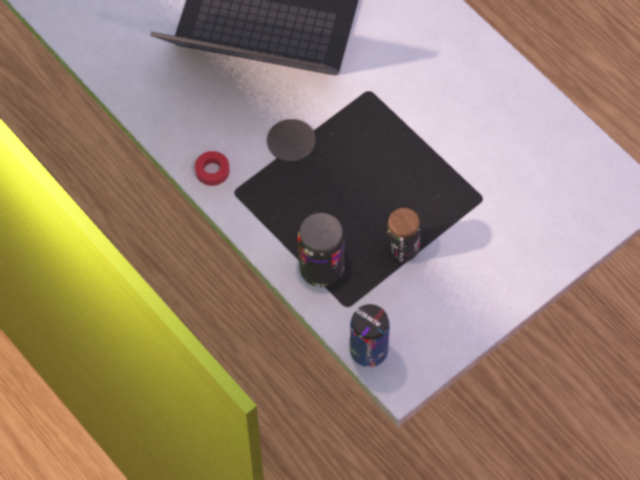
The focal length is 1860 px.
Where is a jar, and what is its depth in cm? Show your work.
Position in the image: (321, 250)
Edge pixels: (298, 250), (343, 250)
Size in the image = 343 - 298 = 45 px
Real size: about 7.9 cm
Depth = focal length * real size / size in the image = 1860 * 7.9 / 45 = 326.5 cm
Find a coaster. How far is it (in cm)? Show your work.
Position in the image: (291, 140)
Edge pixels: (267, 140), (315, 140)
Size in the image = 315 - 267 = 48 px
Real size: about 9.1 cm
Depth = focal length * real size / size in the image = 1860 * 9.1 / 48 = 352.6 cm
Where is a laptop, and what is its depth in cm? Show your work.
Position in the image: (269, 31)
Edge pixels: (184, 7), (348, 38)
Size in the image = sqrt((348 - 184)^2 + (38 - 7)^2) = 167 px
Real size: about 33.0 cm
Depth = focal length * real size / size in the image = 1860 * 33.0 / 167 = 367.5 cm
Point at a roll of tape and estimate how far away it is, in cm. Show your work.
Position in the image: (215, 176)
Edge pixels: (195, 168), (229, 168)
Size in the image = 229 - 195 = 34 px
Real size: about 6.4 cm
Depth = focal length * real size / size in the image = 1860 * 6.4 / 34 = 350.1 cm
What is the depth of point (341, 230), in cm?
327.6
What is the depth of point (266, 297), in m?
4.149
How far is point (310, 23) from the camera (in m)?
3.641
